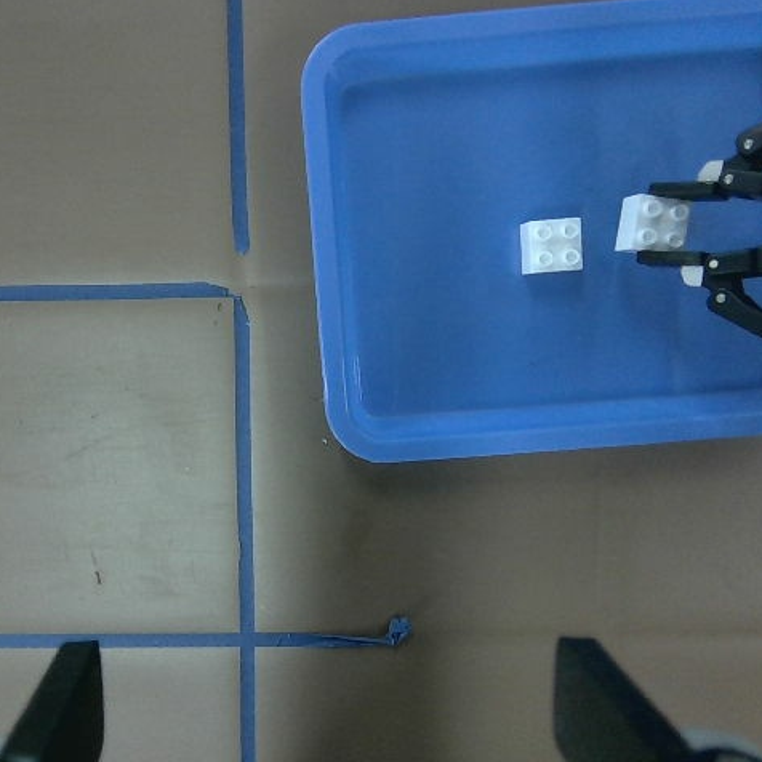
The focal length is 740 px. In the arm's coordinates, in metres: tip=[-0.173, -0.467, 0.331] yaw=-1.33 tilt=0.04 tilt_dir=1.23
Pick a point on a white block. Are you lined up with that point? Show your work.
White block: pixel (549, 242)
Where the gripper would land: (310, 424)
Offset right in the image: about 0.148 m
Offset up in the image: about 0.115 m
Image right, in the arm's axes = (cos(yaw), sin(yaw)) = (cos(-1.33), sin(-1.33)) = (0.238, -0.971)
Image up, in the arm's axes = (-sin(yaw), cos(yaw)) = (0.971, 0.238)
Move = offset right * image right + offset up * image up = 0.148 * (0.238, -0.971) + 0.115 * (0.971, 0.238) = (0.147, -0.116) m
Target = tip + move = (-0.173, -0.467) + (0.147, -0.116) = (-0.026, -0.583) m
Distance to move = sqrt(0.147^2 + (-0.116)^2) = 0.187 m
Lined up (within 0.02 m)? 0.187 >= 0.02, so no
